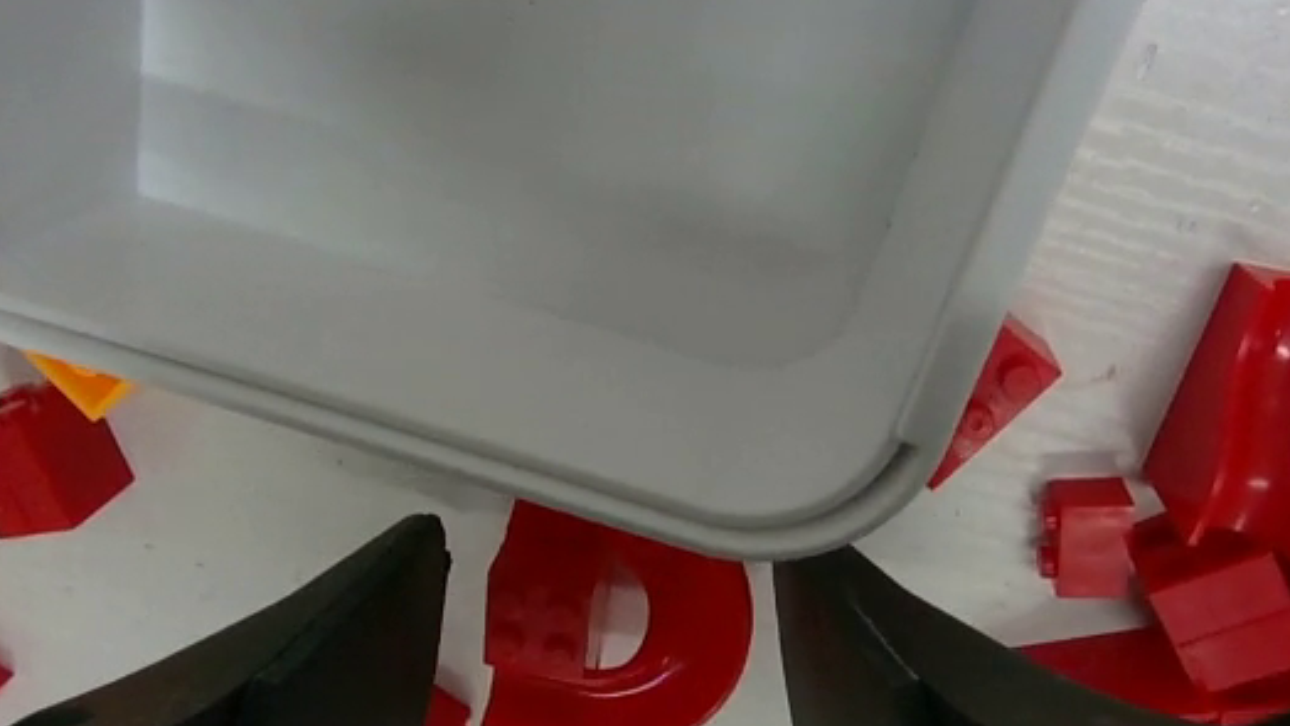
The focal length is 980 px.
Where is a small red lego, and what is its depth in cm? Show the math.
Location: (38, 466)
Endpoints: (2, 395), (77, 525)
Apparent size = √((77 - 2)² + (525 - 395)²) = 150 px
Actual size ≈ 2.4 cm
Distance from the camera = focal length · actual size / apparent size = 980 · 2.4 / 150 = 15.7 cm
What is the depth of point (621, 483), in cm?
10.3
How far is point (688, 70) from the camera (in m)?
0.12
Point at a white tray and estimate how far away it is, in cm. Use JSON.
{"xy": [579, 158], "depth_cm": 12.5}
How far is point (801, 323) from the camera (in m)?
0.13
